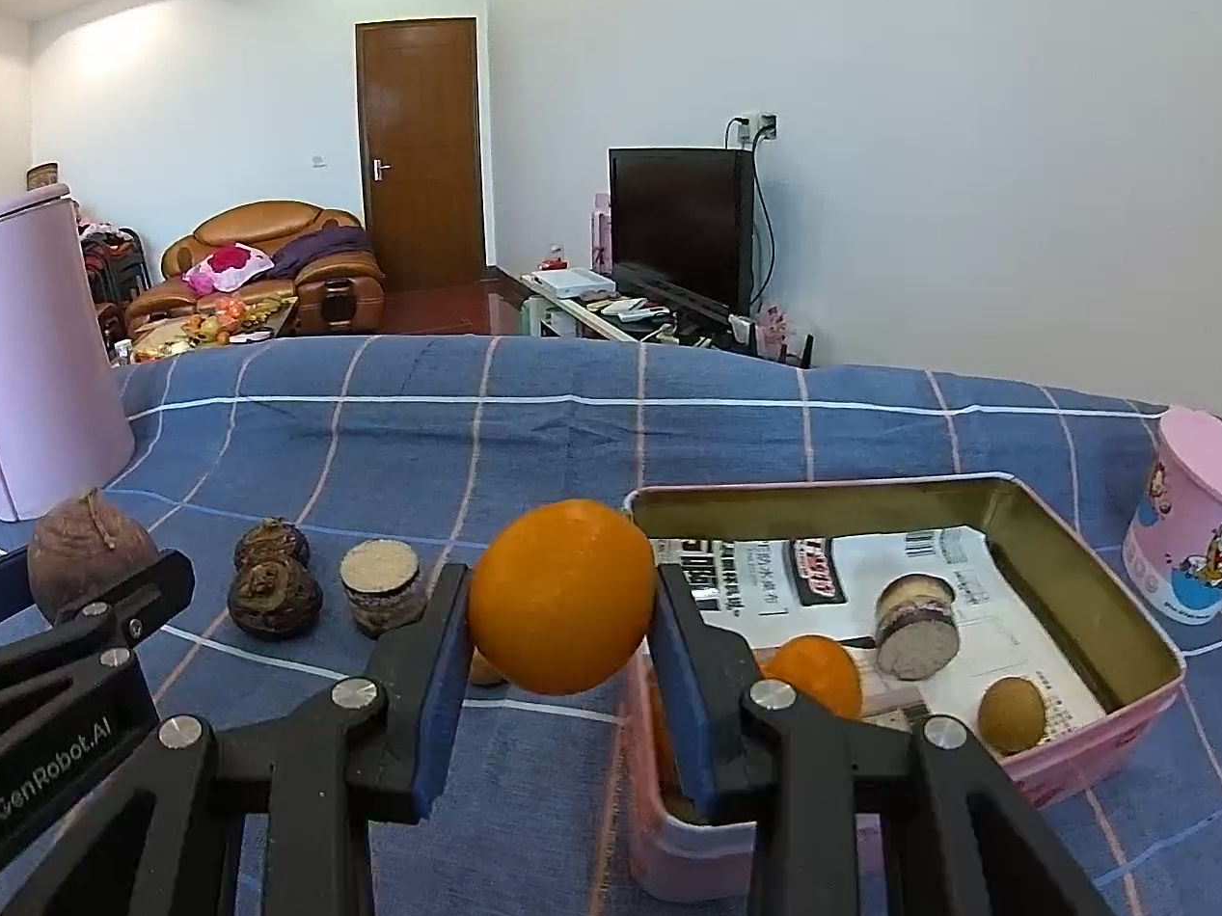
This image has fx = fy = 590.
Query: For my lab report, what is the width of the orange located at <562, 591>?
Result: Approximately 33mm
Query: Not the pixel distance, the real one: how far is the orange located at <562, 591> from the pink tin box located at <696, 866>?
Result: Approximately 85mm
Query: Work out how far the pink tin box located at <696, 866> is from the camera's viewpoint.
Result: Approximately 111mm
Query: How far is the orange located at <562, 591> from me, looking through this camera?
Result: Approximately 100mm
